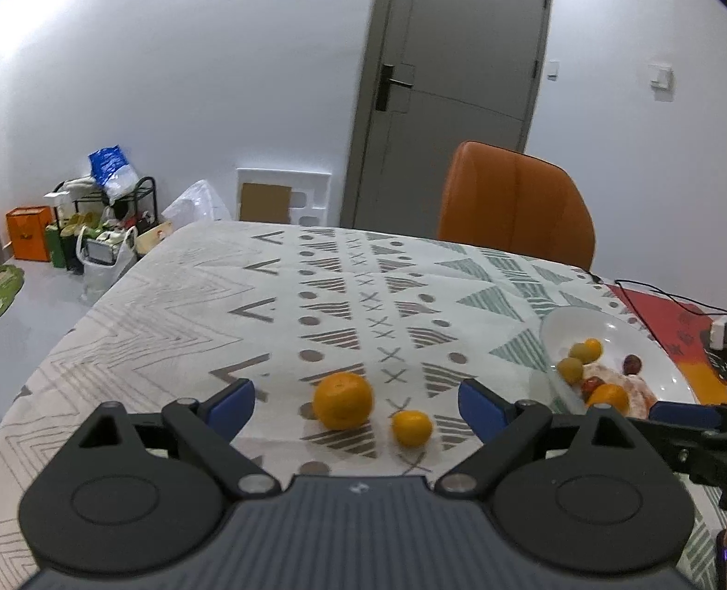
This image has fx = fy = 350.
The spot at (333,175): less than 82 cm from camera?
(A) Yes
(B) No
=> (B) No
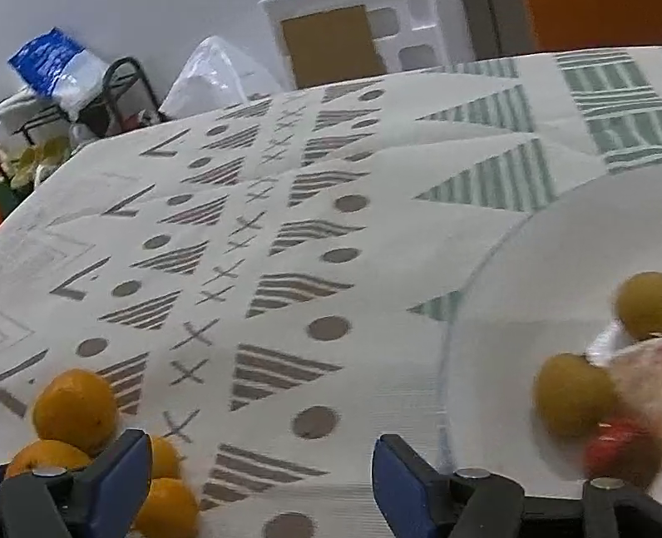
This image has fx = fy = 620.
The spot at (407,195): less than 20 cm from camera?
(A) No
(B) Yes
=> (A) No
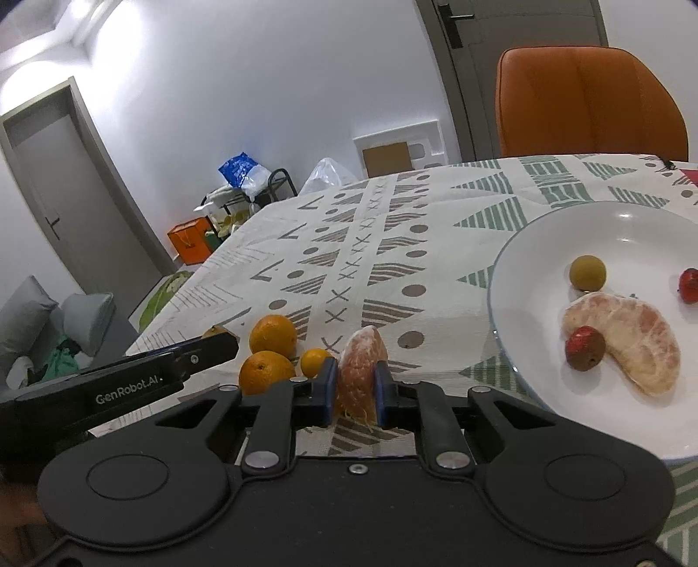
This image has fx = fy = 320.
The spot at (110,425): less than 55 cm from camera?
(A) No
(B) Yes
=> (B) Yes
